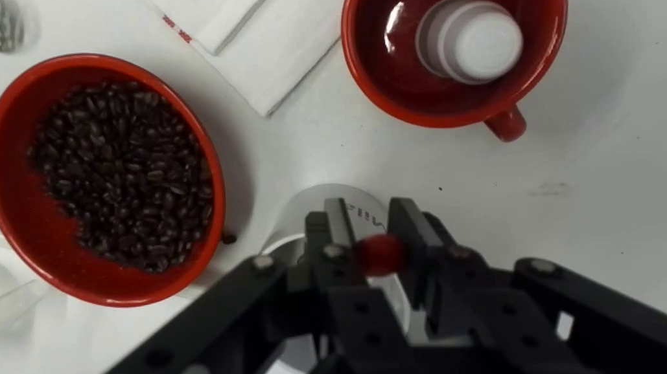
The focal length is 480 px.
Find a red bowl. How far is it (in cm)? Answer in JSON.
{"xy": [107, 284], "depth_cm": 32.2}
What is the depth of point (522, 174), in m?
0.288
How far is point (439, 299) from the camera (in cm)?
12.6
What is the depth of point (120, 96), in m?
0.306
